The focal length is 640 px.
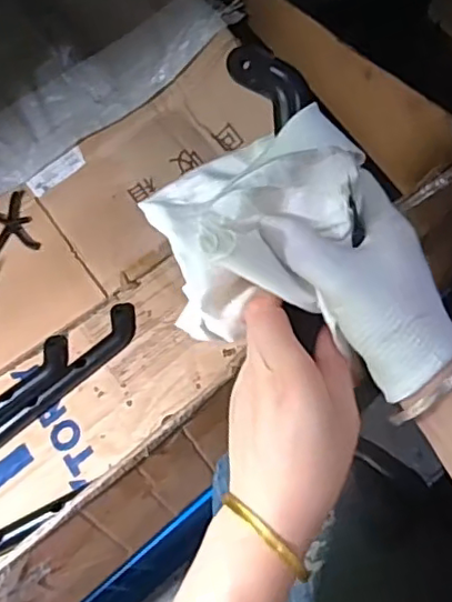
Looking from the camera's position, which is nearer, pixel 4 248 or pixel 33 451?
pixel 33 451

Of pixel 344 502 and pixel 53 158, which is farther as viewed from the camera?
pixel 53 158

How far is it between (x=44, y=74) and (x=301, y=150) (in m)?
0.629

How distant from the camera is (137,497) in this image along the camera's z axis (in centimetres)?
62.2

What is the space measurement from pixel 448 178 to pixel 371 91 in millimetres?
167

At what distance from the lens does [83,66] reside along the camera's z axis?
85.9cm

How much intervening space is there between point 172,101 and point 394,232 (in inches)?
22.00

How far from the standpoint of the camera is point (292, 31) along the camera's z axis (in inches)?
29.85

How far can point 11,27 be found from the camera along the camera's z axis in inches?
32.73

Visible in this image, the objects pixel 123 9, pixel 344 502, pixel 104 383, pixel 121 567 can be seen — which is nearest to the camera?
pixel 344 502

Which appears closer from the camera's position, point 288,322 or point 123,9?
point 288,322

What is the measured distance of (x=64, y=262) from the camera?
0.810m

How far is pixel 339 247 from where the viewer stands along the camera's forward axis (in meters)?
0.347

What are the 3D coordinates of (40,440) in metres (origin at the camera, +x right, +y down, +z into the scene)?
(-0.200, 0.149, 0.729)

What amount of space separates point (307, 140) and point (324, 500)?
19.4 cm

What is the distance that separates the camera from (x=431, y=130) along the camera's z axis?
0.677 metres

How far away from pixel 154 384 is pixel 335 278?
1.441 feet

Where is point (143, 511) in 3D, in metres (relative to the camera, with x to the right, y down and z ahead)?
(-0.077, 0.199, 0.639)

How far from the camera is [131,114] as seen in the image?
0.843 metres

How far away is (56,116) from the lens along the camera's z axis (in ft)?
2.791

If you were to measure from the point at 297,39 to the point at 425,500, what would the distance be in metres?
0.550

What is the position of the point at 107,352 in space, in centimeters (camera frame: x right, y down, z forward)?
(-13.6, 5.8, 76.0)

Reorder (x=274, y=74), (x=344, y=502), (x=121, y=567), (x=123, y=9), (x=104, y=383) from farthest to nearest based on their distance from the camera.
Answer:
(x=123, y=9) → (x=104, y=383) → (x=121, y=567) → (x=344, y=502) → (x=274, y=74)
